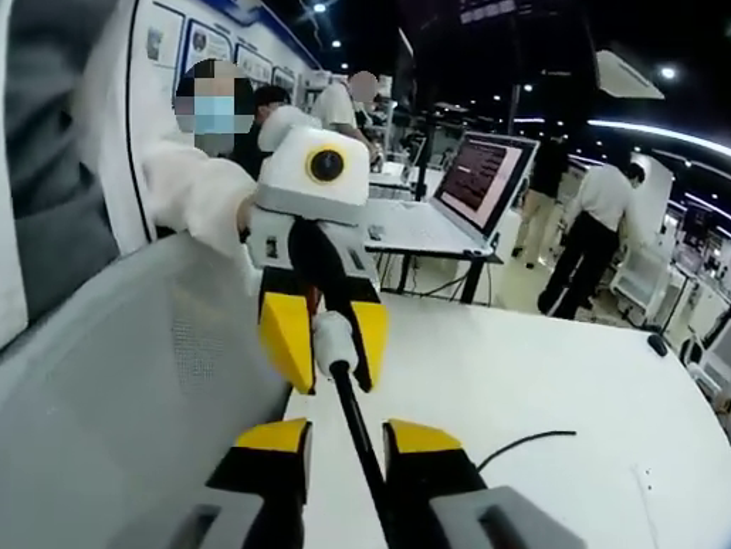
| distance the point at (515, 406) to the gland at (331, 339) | 40.2 cm. |
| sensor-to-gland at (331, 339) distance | 13.2 cm. |
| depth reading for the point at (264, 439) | 8.7 cm. |
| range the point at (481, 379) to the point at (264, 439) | 43.8 cm. |
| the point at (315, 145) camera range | 18.0 cm. |
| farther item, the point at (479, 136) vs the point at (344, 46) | The point at (344, 46). |
